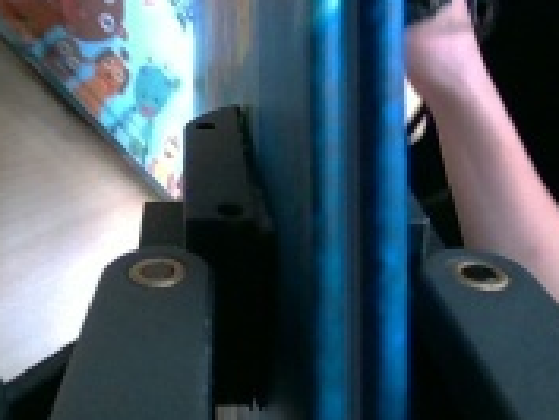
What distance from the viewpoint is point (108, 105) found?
37.1 centimetres

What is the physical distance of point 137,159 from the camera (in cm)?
39.2

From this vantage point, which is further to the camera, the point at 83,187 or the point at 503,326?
the point at 83,187

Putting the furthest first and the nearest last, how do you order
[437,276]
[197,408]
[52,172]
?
1. [52,172]
2. [437,276]
3. [197,408]

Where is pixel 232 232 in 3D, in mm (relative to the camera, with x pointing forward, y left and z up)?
(86, 6, -3)

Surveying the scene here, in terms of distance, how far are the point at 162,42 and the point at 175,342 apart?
358 millimetres

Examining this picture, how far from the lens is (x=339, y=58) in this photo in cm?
6.5

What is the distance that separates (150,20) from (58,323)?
183 millimetres

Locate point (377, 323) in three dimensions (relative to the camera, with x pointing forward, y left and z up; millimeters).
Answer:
(67, -9, -11)

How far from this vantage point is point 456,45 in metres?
0.506

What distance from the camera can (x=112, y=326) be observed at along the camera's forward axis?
0.068m

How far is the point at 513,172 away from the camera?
55.3 centimetres

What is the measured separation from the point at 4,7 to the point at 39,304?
16.1 cm

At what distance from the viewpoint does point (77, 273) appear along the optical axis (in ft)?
1.276

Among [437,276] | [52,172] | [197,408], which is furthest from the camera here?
[52,172]

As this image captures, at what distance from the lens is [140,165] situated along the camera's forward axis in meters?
0.397

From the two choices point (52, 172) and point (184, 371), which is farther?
point (52, 172)

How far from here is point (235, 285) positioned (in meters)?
0.088

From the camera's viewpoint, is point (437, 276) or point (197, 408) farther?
point (437, 276)

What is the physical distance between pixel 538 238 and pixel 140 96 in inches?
13.58

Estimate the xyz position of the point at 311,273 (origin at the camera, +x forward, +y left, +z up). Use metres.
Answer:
(0.068, -0.003, -0.006)

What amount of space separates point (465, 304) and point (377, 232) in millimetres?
15
